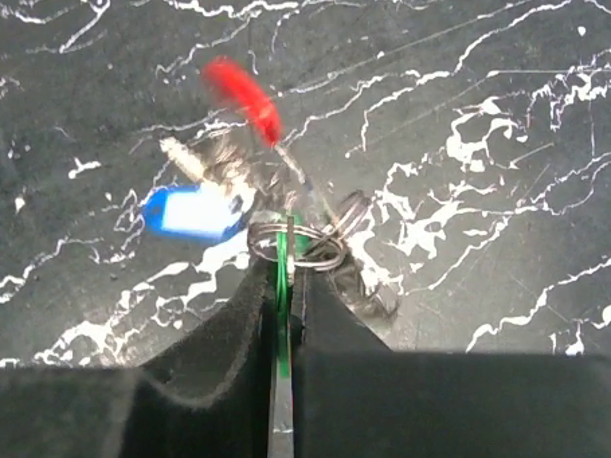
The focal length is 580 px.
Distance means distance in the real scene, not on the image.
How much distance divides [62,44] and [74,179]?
71mm

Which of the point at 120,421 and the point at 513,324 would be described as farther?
the point at 513,324

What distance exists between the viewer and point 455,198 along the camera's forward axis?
11.97 inches

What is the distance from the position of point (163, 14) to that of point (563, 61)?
0.724ft

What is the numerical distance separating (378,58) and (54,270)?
0.646 feet

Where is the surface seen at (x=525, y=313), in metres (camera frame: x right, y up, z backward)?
(0.114, -0.044, -0.301)

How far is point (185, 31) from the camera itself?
302mm

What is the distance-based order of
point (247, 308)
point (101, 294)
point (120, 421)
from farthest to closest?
1. point (101, 294)
2. point (247, 308)
3. point (120, 421)

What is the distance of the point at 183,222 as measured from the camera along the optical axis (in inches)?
11.47

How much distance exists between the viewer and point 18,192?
0.943ft

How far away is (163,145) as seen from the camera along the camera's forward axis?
295 mm

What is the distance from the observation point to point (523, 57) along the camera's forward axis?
1.034 feet

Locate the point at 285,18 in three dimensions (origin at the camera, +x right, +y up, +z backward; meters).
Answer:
(-0.011, 0.113, -0.307)

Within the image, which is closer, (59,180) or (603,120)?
(59,180)

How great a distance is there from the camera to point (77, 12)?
299 millimetres

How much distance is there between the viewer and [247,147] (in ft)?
0.978

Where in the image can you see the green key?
(282, 249)

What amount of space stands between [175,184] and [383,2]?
0.150 meters
